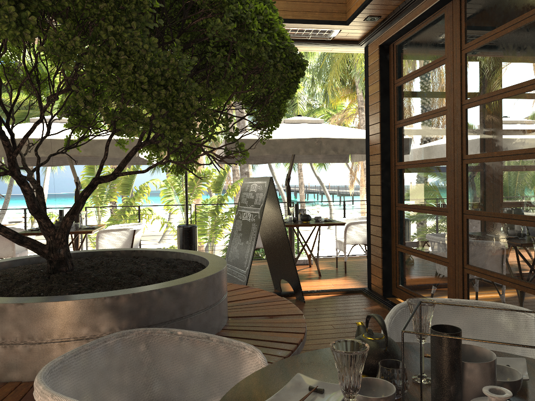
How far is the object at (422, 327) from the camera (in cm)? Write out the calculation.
Edges: (419, 298), (419, 383)
Real size: about 24.5 cm
Size in pixels = 383 - 298 = 85 px
Focal length: about 460 px
Distance = focal length * real size / size in pixels = 460 * 24.5 / 85 = 132.6 cm
